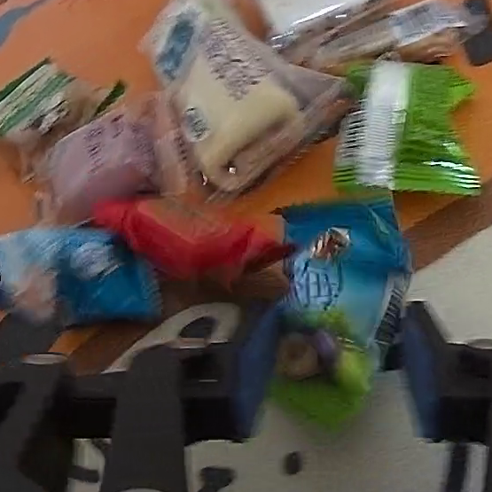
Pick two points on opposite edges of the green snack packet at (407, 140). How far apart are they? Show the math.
Actual span ≈ 3.9 cm
Edge pixels: (406, 190), (411, 64)
Span in the image = √((411 − 406)² + (190 − 64)²) = 126 px
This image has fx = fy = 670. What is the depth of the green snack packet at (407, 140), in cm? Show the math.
Depth = focal length × actual span / span in the image = 670 × 3.9 / 126 = 20.7 cm
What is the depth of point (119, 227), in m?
0.19
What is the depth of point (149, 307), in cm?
19.3
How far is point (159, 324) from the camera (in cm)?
19.7
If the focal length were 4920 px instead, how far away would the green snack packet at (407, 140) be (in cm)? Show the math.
Depth = focal length × actual span / span in the image = 4920 × 3.9 / 126 = 152.3 cm
